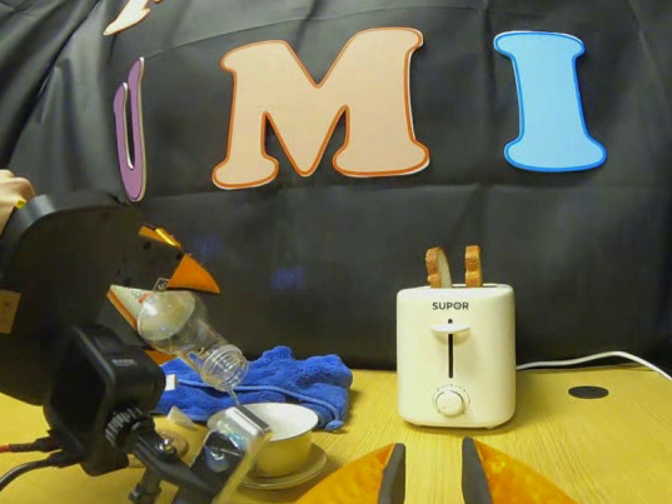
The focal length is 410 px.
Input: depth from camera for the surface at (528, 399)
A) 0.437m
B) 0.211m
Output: A
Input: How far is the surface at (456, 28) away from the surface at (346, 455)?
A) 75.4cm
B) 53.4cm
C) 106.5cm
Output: A
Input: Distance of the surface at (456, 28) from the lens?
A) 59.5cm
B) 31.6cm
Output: A
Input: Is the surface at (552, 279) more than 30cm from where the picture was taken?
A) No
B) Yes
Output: B
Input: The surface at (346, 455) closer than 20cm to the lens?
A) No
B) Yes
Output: A
